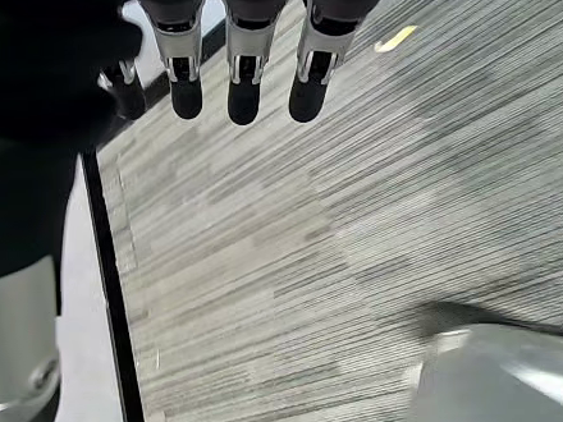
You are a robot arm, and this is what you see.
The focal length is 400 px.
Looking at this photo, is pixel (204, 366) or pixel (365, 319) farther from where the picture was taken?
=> Pixel (204, 366).
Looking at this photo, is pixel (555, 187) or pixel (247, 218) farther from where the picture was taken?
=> Pixel (247, 218).
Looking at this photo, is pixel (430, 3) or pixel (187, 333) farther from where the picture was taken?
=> Pixel (187, 333).
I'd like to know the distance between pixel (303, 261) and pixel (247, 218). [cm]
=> 15.3 cm.
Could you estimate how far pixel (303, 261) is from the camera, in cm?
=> 76.6 cm.
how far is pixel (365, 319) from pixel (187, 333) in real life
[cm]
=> 38.5 cm.
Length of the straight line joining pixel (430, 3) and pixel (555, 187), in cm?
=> 36.2 cm.
